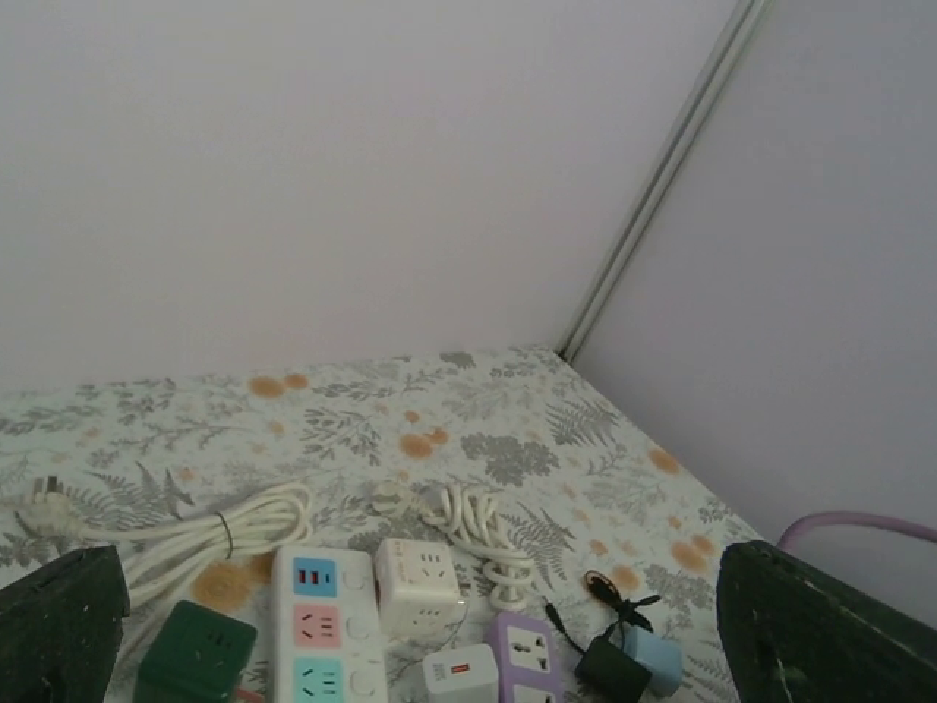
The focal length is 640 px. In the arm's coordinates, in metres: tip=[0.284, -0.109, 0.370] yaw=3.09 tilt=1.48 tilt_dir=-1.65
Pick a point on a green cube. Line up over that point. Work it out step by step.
Green cube: pixel (196, 659)
Where the gripper would land: below the picture
Gap right in the picture ≈ -0.039 m
Gap up in the picture ≈ 0.168 m
Picture right, in the arm's axes = (cos(yaw), sin(yaw)) = (cos(3.09), sin(3.09)) = (-0.999, 0.052)
Picture up, in the arm's axes = (-sin(yaw), cos(yaw)) = (-0.052, -0.999)
Move = gap right × picture right + gap up × picture up = -0.039 × (-0.999, 0.052) + 0.168 × (-0.052, -0.999) = (0.030, -0.170) m
Target = tip + move = (0.284, -0.109) + (0.030, -0.170) = (0.314, -0.279) m
Length of the move = √(0.030² + (-0.170)²) = 0.173 m
Already lined up (within 0.02 m)? 0.173 ≥ 0.02, so no
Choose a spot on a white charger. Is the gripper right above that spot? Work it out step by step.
White charger: pixel (458, 670)
Where the gripper would land: below the picture
Gap right in the picture ≈ 0.135 m
Gap up in the picture ≈ 0.201 m
Picture right, in the arm's axes = (cos(yaw), sin(yaw)) = (cos(3.09), sin(3.09)) = (-0.999, 0.052)
Picture up, in the arm's axes = (-sin(yaw), cos(yaw)) = (-0.052, -0.999)
Move = gap right × picture right + gap up × picture up = 0.135 × (-0.999, 0.052) + 0.201 × (-0.052, -0.999) = (-0.145, -0.194) m
Target = tip + move = (0.284, -0.109) + (-0.145, -0.194) = (0.139, -0.303) m
Length of the move = √((-0.145)² + (-0.194)²) = 0.242 m
Lined up (within 0.02 m)? 0.242 ≥ 0.02, so no
